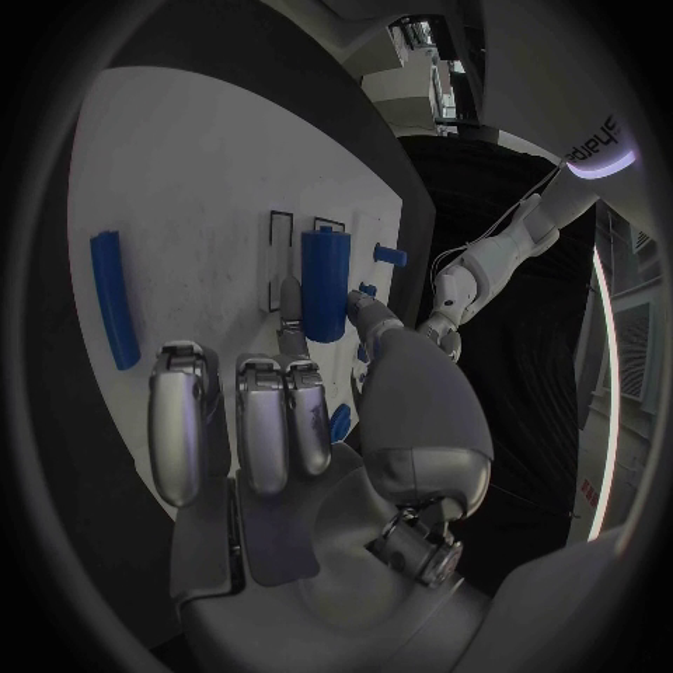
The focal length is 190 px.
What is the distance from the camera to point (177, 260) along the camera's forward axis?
0.08 meters

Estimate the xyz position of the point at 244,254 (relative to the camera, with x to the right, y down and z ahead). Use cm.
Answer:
(-5.6, -4.2, 11.0)

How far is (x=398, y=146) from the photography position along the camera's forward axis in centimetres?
24.5

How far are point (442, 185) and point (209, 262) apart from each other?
1.55m

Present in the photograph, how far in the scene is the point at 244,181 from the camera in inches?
3.71

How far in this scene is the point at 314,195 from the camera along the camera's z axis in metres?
0.14

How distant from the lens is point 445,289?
0.33 metres

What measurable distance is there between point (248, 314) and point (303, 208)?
7.9cm

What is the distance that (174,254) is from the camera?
7.5 cm

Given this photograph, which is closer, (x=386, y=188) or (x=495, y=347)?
(x=386, y=188)

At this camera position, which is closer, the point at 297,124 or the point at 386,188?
the point at 297,124

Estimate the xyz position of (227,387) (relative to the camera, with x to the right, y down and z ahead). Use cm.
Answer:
(-7.7, 3.1, 12.6)

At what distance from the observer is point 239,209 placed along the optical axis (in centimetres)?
9.7

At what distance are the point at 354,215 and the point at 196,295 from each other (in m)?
0.17

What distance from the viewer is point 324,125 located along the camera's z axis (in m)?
0.13

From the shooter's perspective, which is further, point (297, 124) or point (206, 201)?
point (297, 124)

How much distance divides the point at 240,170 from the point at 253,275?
0.183 feet

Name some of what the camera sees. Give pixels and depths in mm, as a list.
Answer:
- blue block (324,279): 116 mm
